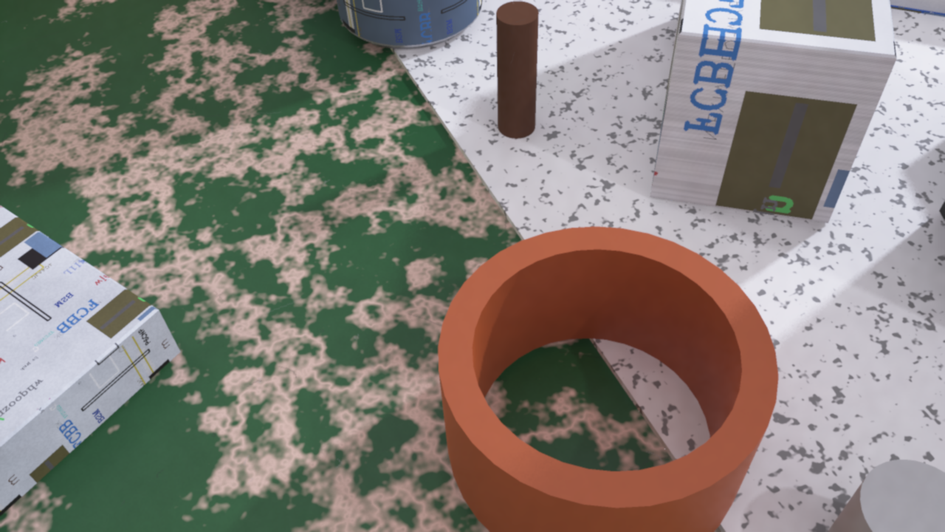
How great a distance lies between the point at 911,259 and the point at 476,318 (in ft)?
0.593

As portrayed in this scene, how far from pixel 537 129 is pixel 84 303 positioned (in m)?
0.198

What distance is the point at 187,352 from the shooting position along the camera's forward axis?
308mm

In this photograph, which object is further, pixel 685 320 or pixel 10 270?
pixel 10 270

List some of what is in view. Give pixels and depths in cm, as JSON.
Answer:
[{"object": "box", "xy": [771, 102], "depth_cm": 29.9}]

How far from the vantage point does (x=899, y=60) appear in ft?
1.313

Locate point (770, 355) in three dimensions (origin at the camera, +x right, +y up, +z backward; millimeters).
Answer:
(84, -25, -239)

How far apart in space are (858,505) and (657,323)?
8.3cm

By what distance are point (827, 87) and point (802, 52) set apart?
0.017 metres

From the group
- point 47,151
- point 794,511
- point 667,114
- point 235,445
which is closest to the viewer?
point 794,511

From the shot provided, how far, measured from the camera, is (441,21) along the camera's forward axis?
408 mm

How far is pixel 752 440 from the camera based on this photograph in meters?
0.222

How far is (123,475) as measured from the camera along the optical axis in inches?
10.92

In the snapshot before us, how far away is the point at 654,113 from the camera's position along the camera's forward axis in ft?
1.252

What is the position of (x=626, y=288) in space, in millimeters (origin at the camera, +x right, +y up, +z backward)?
(51, -7, -278)

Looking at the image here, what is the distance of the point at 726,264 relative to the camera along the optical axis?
0.323 meters

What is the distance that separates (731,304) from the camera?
251 millimetres

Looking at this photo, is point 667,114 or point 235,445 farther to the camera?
point 667,114
